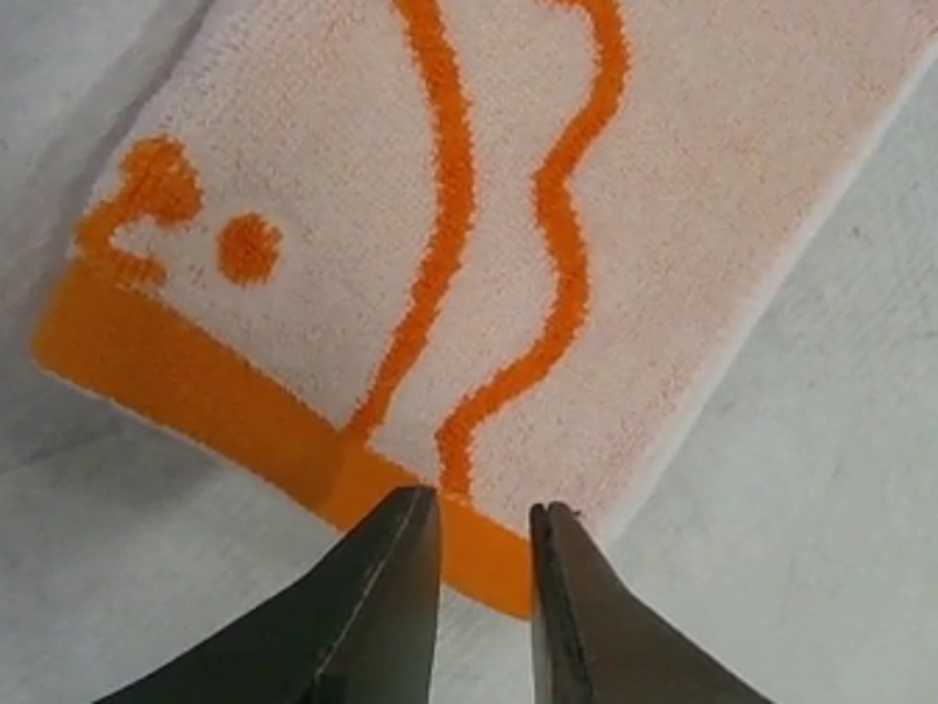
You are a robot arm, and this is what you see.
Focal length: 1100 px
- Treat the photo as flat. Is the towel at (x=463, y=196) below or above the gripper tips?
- Above.
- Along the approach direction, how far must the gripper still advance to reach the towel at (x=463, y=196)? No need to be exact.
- Around 0.06 m.
